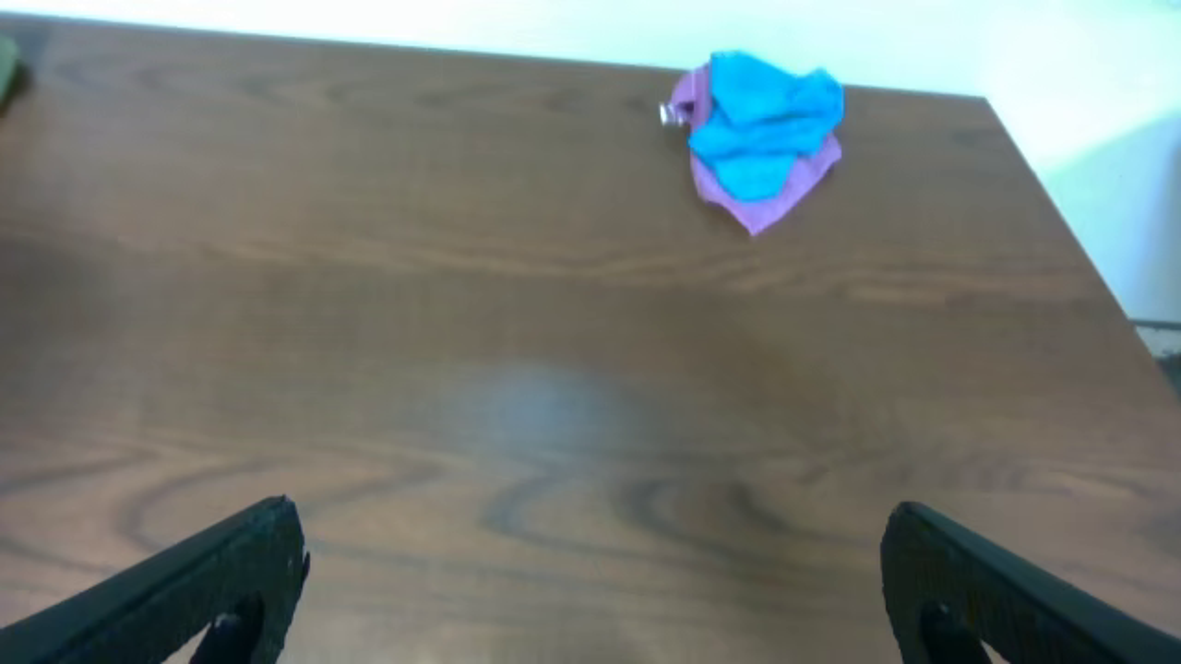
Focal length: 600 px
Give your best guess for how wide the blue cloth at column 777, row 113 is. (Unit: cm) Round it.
Roughly 12 cm
